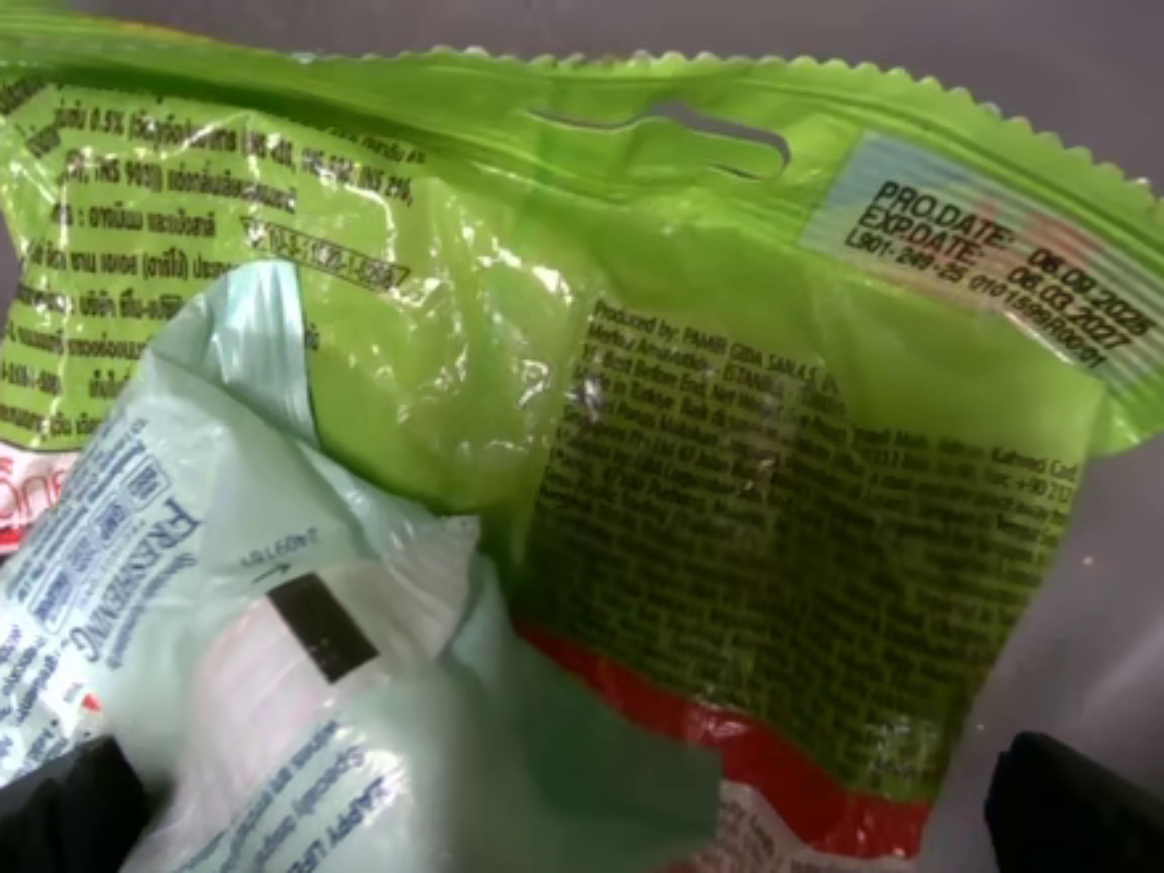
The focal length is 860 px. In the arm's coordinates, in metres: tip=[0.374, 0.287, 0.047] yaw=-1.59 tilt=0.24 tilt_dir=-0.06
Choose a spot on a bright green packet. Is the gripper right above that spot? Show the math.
Bright green packet: pixel (747, 316)
Spot straight below the gripper: (561, 659)
Gap right in the picture: about 0.021 m
Gap up in the picture: about 0.050 m
Picture right, in the arm's axes = (cos(yaw), sin(yaw)) = (cos(-1.59), sin(-1.59)) = (-0.019, -1.000)
Picture up, in the arm's axes = (-sin(yaw), cos(yaw)) = (1.000, -0.019)
Move = gap right * picture right + gap up * picture up = 0.021 * (-0.019, -1.000) + 0.050 * (1.000, -0.019) = (0.050, -0.022) m
Goal = tip + move = (0.374, 0.287) + (0.050, -0.022) = (0.424, 0.265) m
Distance to move = sqrt(0.050^2 + (-0.022)^2) = 0.055 m
Lined up (within 0.02 m)? 0.055 >= 0.02, so no
